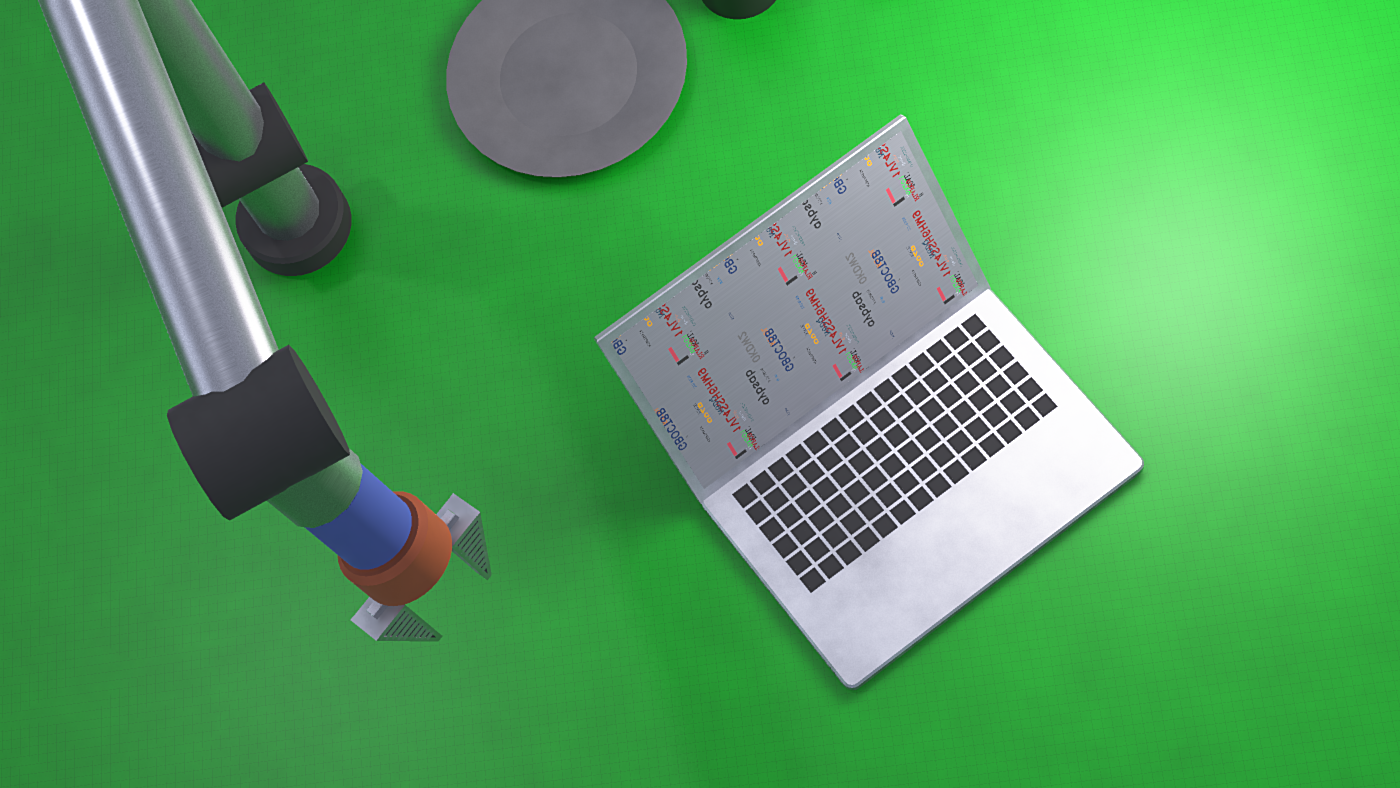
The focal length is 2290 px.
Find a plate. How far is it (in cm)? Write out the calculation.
Pixel: (565, 80)
Endpoints: (446, 88), (681, 88)
Apparent size = 681 - 446 = 235 px
Physical size ≈ 22.0 cm
Depth = focal length * physical size / apparent size = 2290 * 22.0 / 235 = 214.4 cm
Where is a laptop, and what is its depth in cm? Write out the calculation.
Pixel: (865, 408)
Endpoints: (743, 229), (999, 580)
Apparent size = sqrt((999 - 743)^2 + (580 - 229)^2) = 434 px
Physical size ≈ 35.8 cm
Depth = focal length * physical size / apparent size = 2290 * 35.8 / 434 = 188.9 cm
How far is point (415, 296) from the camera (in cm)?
207.1
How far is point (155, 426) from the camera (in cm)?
205.8
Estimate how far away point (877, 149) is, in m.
1.879
